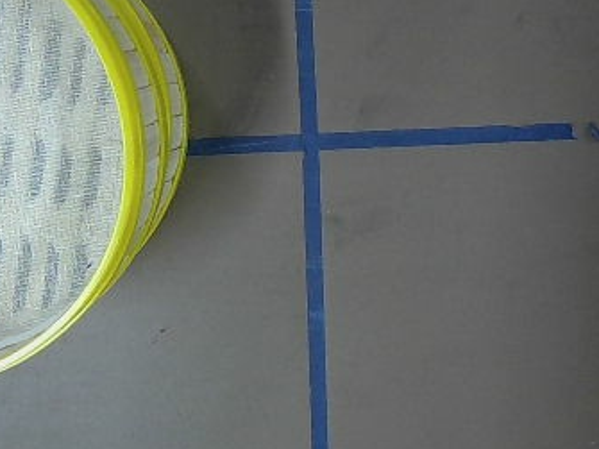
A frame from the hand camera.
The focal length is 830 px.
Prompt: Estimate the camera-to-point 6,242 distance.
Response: ~0.408 metres

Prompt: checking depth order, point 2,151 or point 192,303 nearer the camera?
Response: point 2,151

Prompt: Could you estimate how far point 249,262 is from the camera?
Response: ~0.496 metres

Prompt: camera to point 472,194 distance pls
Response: ~0.489 metres

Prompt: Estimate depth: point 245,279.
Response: ~0.498 metres

